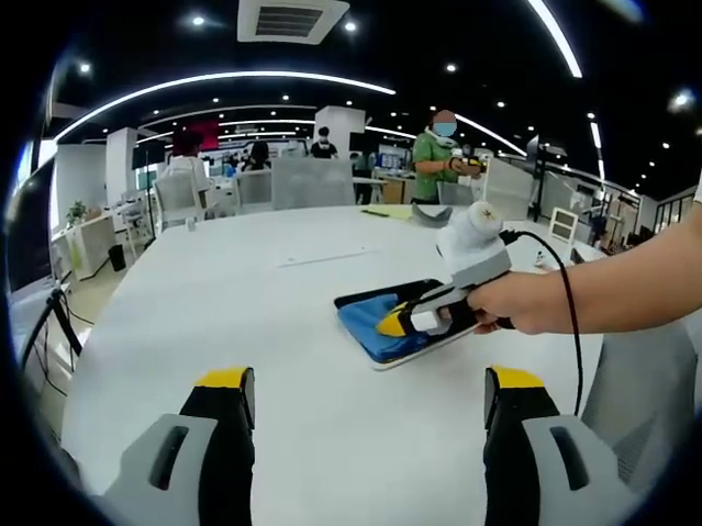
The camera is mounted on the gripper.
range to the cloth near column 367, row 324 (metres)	0.3
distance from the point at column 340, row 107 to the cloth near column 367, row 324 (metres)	6.4
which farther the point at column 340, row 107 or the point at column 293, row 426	point at column 340, row 107
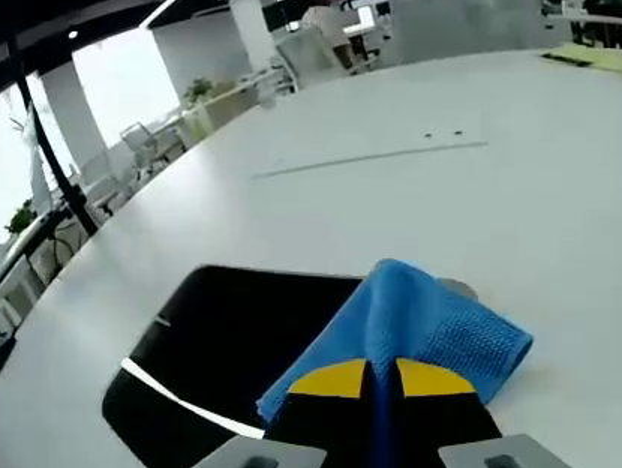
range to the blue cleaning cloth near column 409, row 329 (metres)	0.1
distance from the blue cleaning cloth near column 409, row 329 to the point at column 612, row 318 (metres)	0.1
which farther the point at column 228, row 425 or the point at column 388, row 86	point at column 388, row 86
